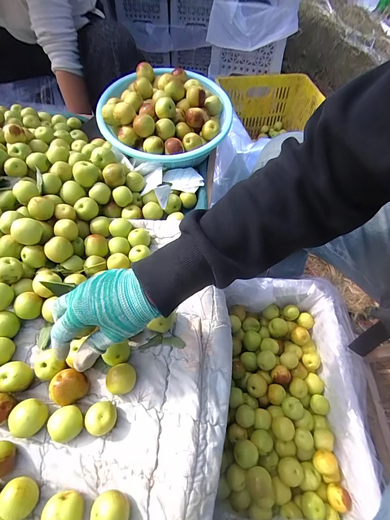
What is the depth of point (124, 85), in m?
0.534
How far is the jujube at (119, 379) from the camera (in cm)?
34.3
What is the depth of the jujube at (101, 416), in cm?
32.0
